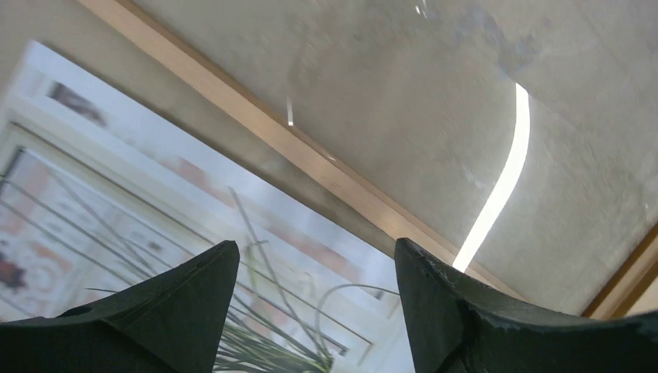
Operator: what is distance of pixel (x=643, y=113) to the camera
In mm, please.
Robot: I'd say 214mm.
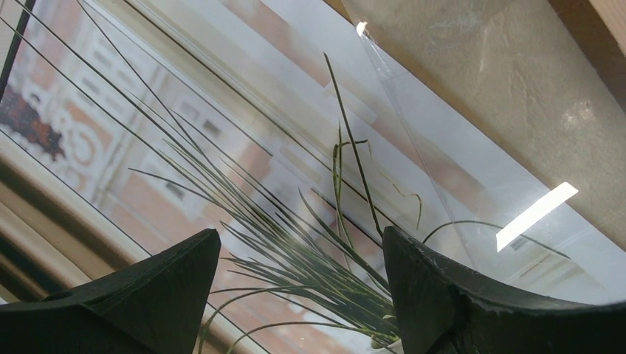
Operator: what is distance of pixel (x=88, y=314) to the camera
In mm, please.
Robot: I'd say 62mm.
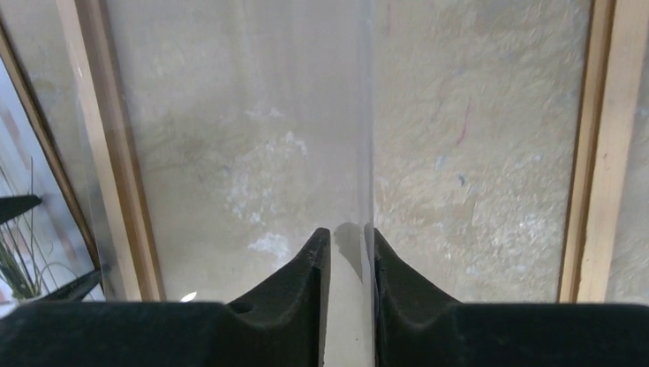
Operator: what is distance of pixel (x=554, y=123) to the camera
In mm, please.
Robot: I'd say 204mm.
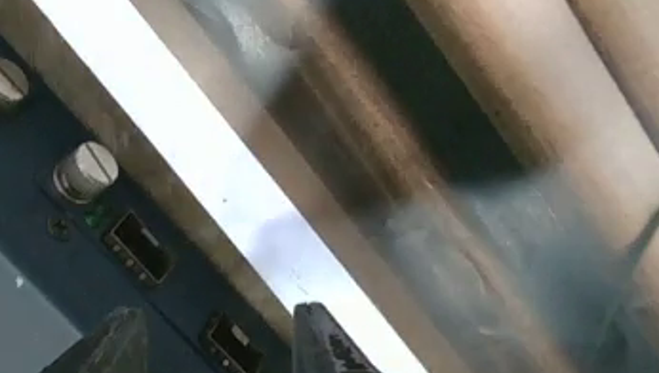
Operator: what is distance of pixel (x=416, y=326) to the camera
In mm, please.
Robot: I'd say 176mm.
